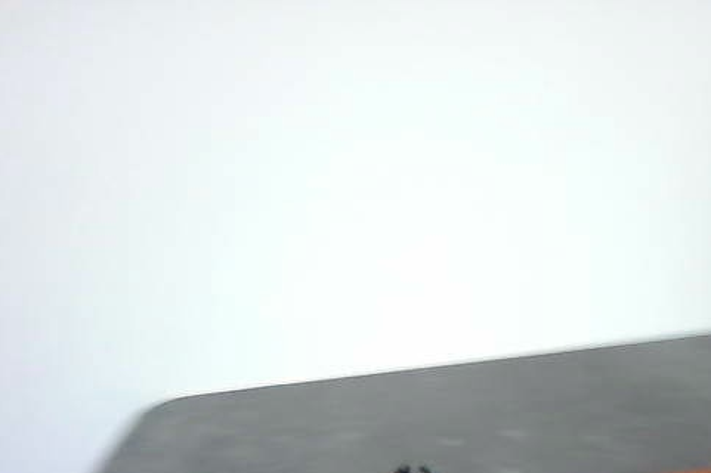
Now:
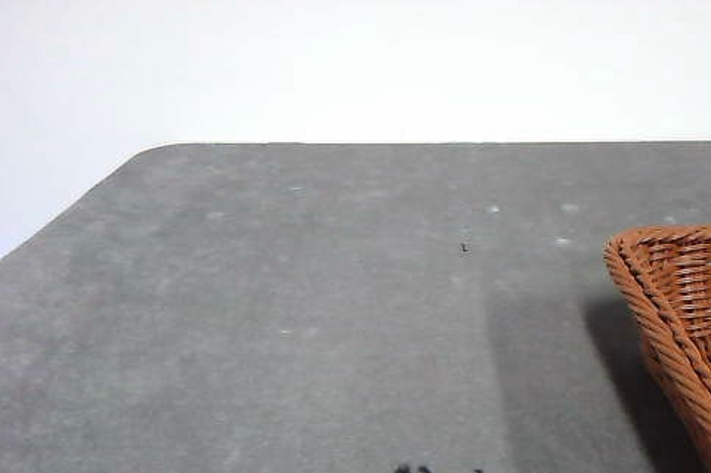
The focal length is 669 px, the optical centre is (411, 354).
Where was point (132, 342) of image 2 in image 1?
out of view
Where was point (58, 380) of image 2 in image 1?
out of view
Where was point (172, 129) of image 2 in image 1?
[166, 388]
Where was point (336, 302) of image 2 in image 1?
out of view
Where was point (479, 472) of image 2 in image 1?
out of view
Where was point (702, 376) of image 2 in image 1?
out of view
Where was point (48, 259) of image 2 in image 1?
out of view
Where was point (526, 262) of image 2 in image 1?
out of view
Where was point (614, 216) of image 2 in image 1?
[551, 441]
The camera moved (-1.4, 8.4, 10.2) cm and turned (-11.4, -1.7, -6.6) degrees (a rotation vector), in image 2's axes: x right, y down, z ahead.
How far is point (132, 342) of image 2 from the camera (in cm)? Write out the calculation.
Same point in image 1: out of view, so can't triangulate
Estimated depth ≈ 39.1 cm
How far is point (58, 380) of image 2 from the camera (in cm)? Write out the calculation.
Same point in image 1: out of view, so can't triangulate
Estimated depth ≈ 36.0 cm
